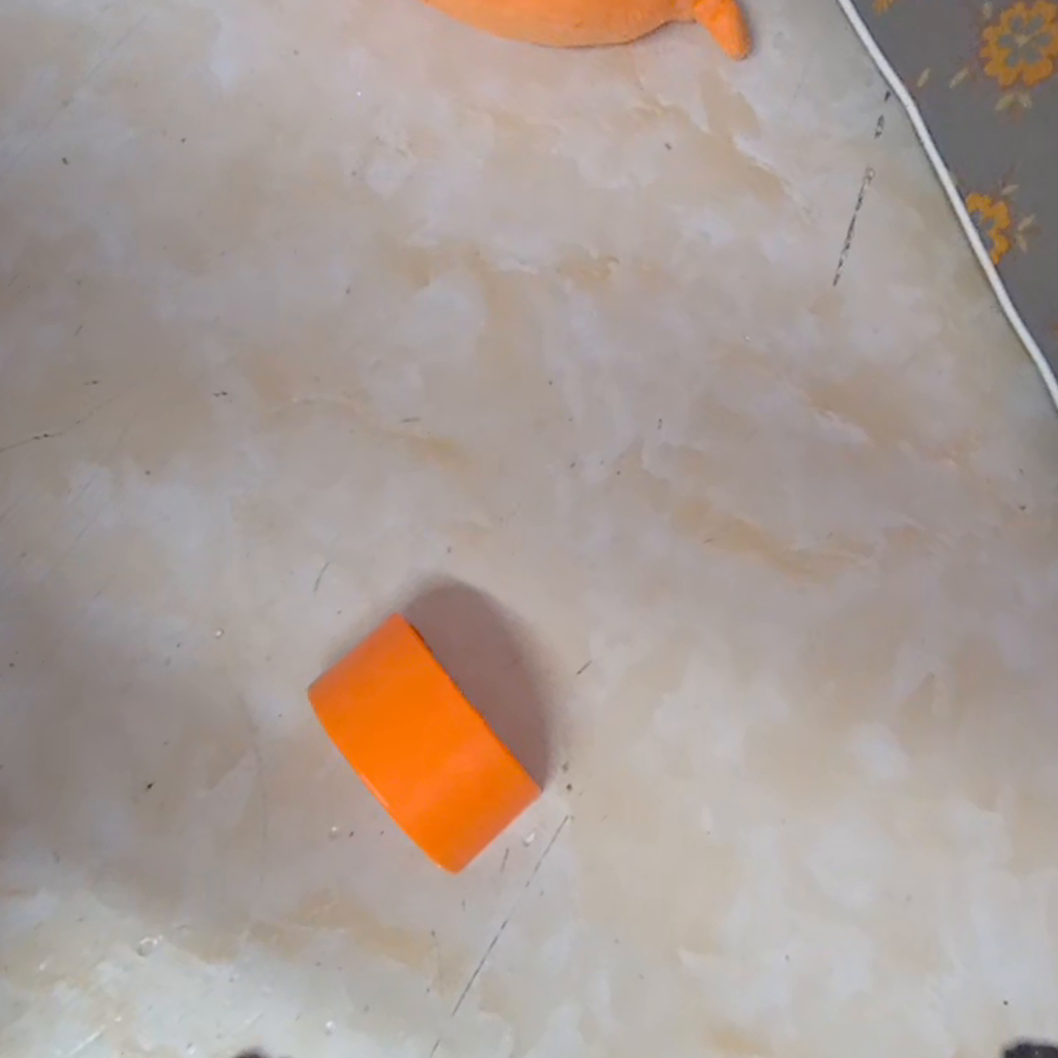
Q1. Before the grasp: does the orange cap near 421,747 fit within a 15 millimetres grip aperture? Return JSON.
A1. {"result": false}

Q2. how long the orange cap near 421,747 is in mm? Return JSON.
A2. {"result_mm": 60}

Q3. What's the camera depth reading for the orange cap near 421,747 in mm? Return JSON.
A3. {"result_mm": 264}

